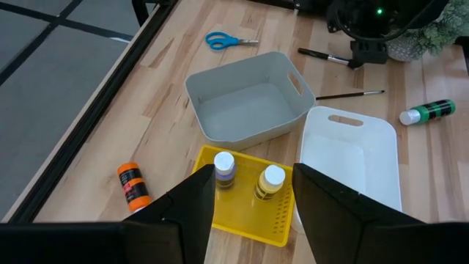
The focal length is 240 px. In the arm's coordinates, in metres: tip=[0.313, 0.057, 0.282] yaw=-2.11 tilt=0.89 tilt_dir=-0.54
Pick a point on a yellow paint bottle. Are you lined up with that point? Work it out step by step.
Yellow paint bottle: pixel (271, 180)
Going straight down, the gripper lands at: (243, 246)
Offset right in the picture: about 0.035 m
Offset up in the picture: about 0.066 m
Picture right, in the arm's axes = (cos(yaw), sin(yaw)) = (cos(-2.11), sin(-2.11)) = (-0.513, -0.858)
Picture up, in the arm's axes = (-sin(yaw), cos(yaw)) = (0.858, -0.513)
Move = offset right * picture right + offset up * picture up = 0.035 * (-0.513, -0.858) + 0.066 * (0.858, -0.513) = (0.039, -0.064) m
Target = tip + move = (0.313, 0.057) + (0.039, -0.064) = (0.352, -0.007) m
Length of the move = sqrt(0.039^2 + (-0.064)^2) = 0.075 m
Lined up (within 0.02 m)? 0.075 >= 0.02, so no
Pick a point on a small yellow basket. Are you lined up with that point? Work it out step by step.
Small yellow basket: pixel (253, 218)
Going straight down, the gripper lands at: (243, 246)
Offset right in the picture: about 0.016 m
Offset up in the picture: about 0.040 m
Picture right, in the arm's axes = (cos(yaw), sin(yaw)) = (cos(-2.11), sin(-2.11)) = (-0.513, -0.858)
Picture up, in the arm's axes = (-sin(yaw), cos(yaw)) = (0.858, -0.513)
Move = offset right * picture right + offset up * picture up = 0.016 * (-0.513, -0.858) + 0.040 * (0.858, -0.513) = (0.026, -0.034) m
Target = tip + move = (0.313, 0.057) + (0.026, -0.034) = (0.339, 0.023) m
Length of the move = sqrt(0.026^2 + (-0.034)^2) = 0.043 m
Lined up (within 0.02 m)? 0.043 >= 0.02, so no
